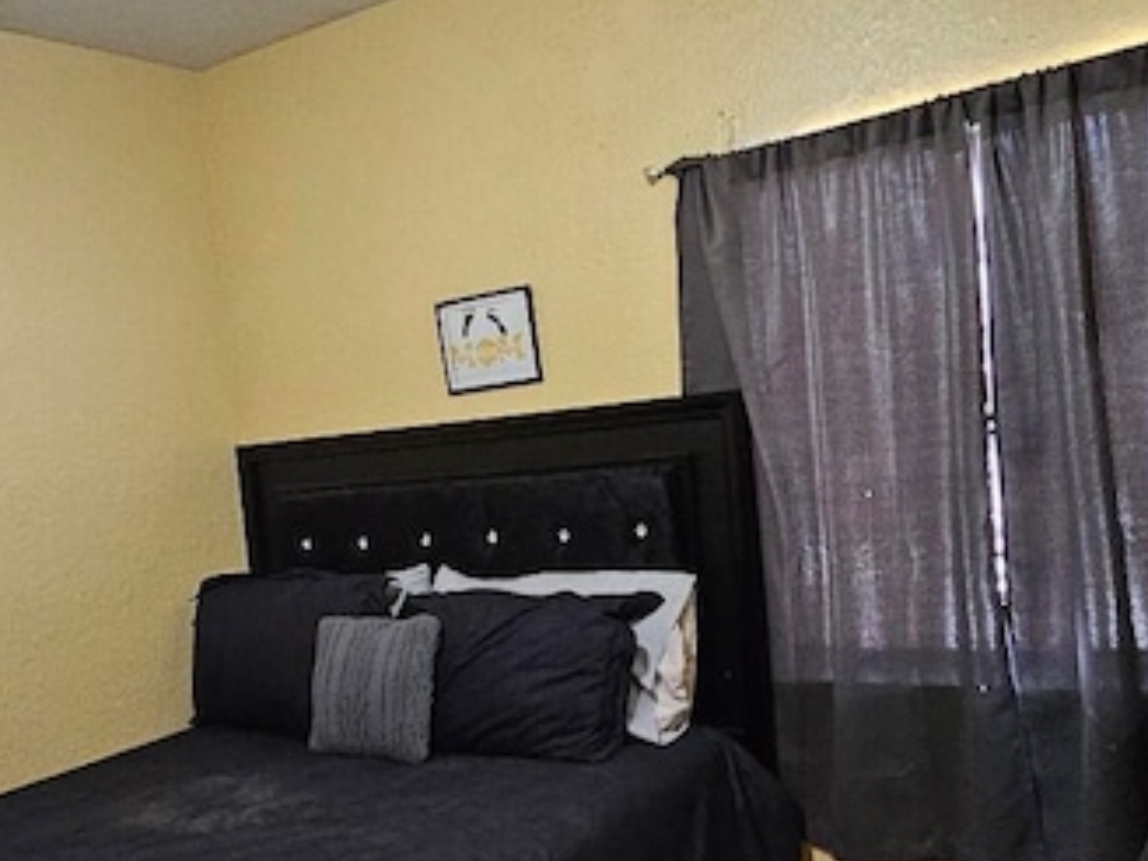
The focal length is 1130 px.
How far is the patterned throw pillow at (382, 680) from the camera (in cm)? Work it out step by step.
Edge pixels: (376, 616), (376, 760)
Real span ~ 31.8 cm
Apparent span = 760 - 616 = 144 px
Distance = focal length * real span / apparent span = 1130 * 31.8 / 144 = 249.5 cm
